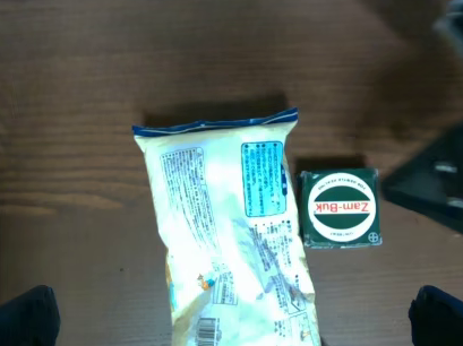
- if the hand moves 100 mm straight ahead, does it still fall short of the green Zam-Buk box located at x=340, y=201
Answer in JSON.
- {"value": true}
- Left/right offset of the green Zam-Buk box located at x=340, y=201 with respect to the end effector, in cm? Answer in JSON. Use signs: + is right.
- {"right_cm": 8.8}
